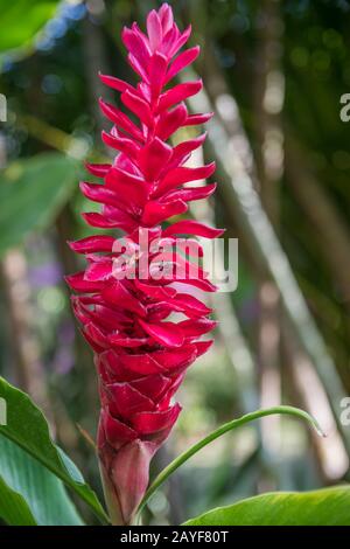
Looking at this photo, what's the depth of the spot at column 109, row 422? 59.4 centimetres
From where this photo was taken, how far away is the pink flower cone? 57.0 centimetres
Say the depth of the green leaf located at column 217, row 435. 57.7 centimetres
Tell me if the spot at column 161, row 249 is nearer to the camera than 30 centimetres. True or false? false
